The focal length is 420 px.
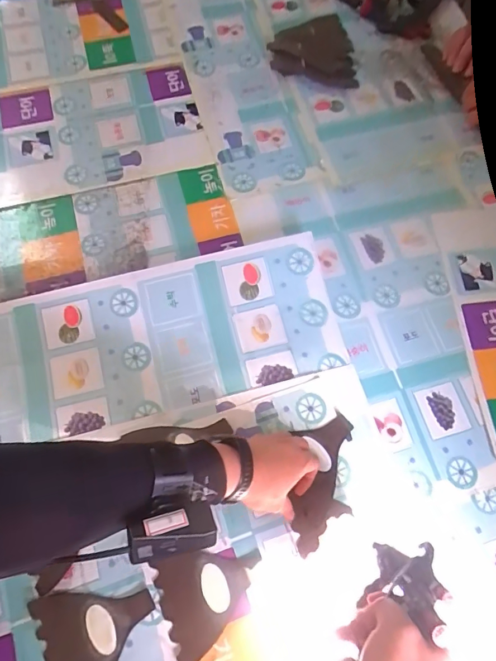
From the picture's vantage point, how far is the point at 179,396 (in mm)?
572

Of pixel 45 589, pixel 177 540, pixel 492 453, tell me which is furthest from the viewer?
pixel 492 453

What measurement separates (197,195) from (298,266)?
21.5cm

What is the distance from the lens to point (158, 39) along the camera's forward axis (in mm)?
846

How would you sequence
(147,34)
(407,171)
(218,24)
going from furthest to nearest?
(147,34) → (218,24) → (407,171)

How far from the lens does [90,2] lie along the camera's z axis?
874 millimetres

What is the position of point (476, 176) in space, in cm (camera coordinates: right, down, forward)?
(36.7, -24.7, 68.2)

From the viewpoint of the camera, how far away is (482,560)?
512 mm

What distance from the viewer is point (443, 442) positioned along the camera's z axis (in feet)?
1.828

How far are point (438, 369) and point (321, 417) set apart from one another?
18.3cm

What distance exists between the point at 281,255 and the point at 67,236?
13.59 inches

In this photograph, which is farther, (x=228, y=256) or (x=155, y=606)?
(x=228, y=256)

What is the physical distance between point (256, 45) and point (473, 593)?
2.893 feet

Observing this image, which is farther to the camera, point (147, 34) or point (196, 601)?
point (147, 34)

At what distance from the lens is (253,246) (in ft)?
2.036

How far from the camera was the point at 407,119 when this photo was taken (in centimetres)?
71.7

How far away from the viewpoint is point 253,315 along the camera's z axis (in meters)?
0.614

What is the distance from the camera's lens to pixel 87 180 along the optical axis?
29.29 inches

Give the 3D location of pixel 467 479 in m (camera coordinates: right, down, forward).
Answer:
(0.280, 0.190, 0.541)

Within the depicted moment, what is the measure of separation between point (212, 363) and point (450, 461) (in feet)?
1.107

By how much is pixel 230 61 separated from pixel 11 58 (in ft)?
1.680

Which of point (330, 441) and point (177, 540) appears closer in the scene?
point (177, 540)

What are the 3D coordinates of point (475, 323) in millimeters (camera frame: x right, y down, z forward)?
(327, -10, 610)
